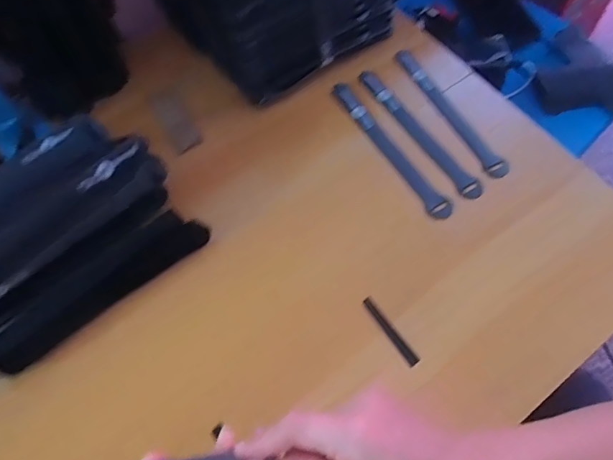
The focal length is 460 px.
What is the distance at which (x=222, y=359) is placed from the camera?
0.469 m

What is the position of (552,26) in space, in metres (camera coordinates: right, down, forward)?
(0.387, -0.319, 0.683)

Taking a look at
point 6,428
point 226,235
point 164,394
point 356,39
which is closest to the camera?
point 6,428

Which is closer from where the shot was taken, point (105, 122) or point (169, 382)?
point (169, 382)

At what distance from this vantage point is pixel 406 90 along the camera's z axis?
53.4 centimetres

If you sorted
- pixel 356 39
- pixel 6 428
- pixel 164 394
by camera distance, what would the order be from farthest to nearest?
pixel 356 39
pixel 164 394
pixel 6 428

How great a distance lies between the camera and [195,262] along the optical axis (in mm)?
484

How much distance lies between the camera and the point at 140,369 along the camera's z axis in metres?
0.445

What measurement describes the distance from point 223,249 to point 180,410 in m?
0.159

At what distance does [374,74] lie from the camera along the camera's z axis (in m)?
0.553

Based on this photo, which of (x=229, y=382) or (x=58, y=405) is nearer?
(x=58, y=405)

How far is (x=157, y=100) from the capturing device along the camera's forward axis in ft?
1.838

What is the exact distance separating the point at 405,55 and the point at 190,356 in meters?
0.426

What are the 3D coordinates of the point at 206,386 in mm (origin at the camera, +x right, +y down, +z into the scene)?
(-94, 150, 456)

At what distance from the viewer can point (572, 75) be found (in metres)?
0.647

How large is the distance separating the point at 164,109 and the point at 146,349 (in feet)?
0.882

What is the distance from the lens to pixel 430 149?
489mm

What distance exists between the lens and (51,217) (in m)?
0.407

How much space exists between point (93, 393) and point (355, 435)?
282mm

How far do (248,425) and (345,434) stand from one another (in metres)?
0.236

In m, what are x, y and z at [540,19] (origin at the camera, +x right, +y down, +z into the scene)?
(0.373, -0.336, 0.695)

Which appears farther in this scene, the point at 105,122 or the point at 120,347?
the point at 105,122

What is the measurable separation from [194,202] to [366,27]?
0.296 metres
